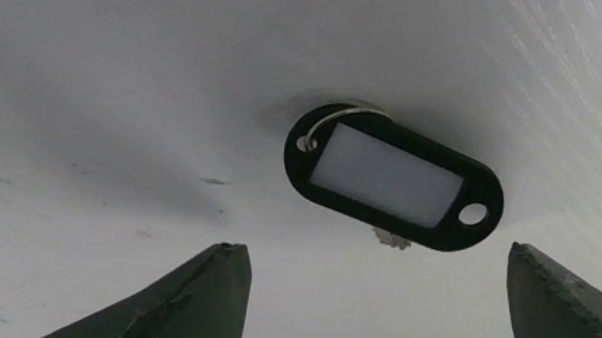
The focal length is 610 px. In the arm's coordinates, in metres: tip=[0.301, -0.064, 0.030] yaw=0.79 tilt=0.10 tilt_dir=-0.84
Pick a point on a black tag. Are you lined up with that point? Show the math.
Black tag: at (393, 178)
Spot straight below the gripper: (376, 214)
Offset right in the picture ~ 0.004 m
Offset up in the picture ~ 0.028 m
Picture right, in the arm's axes = (cos(yaw), sin(yaw)) = (cos(0.79), sin(0.79)) = (0.704, 0.710)
Picture up, in the arm's axes = (-sin(yaw), cos(yaw)) = (-0.710, 0.704)
Move = offset right * picture right + offset up * picture up = 0.004 * (0.704, 0.710) + 0.028 * (-0.710, 0.704) = (-0.017, 0.023) m
New position = tip + move = (0.301, -0.064) + (-0.017, 0.023) = (0.284, -0.041) m
Length of the move = sqrt((-0.017)**2 + 0.023**2) = 0.029 m
Lined up (within 0.02 m)? 0.029 >= 0.02, so no
